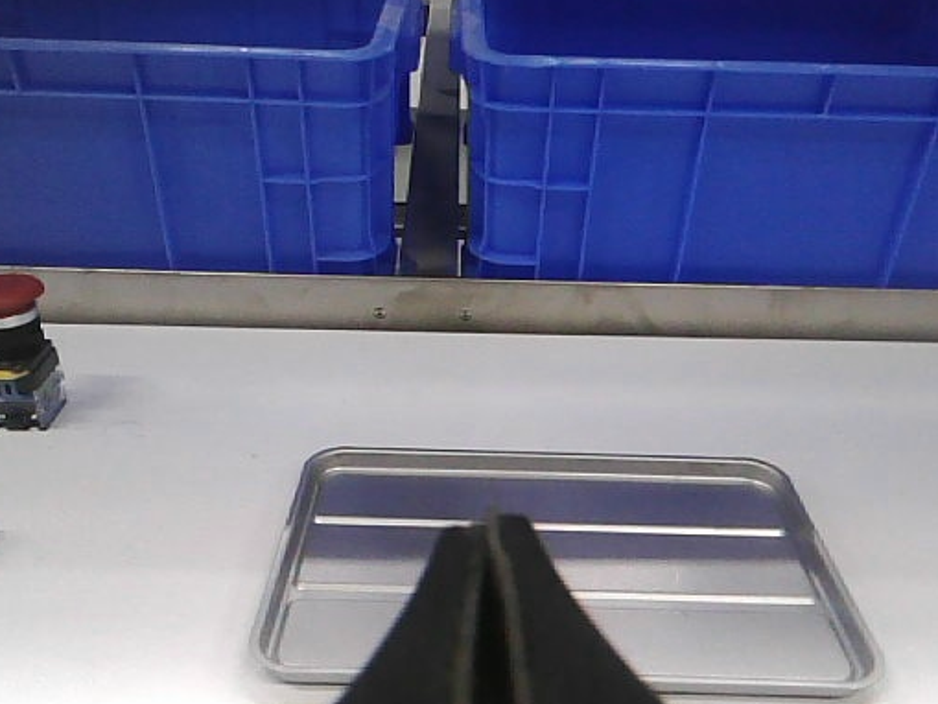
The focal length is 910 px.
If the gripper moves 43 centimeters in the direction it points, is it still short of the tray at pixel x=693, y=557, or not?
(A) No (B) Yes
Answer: (A)
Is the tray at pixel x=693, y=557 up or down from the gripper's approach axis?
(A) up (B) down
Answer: (B)
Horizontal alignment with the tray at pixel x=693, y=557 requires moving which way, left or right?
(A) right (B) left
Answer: (A)
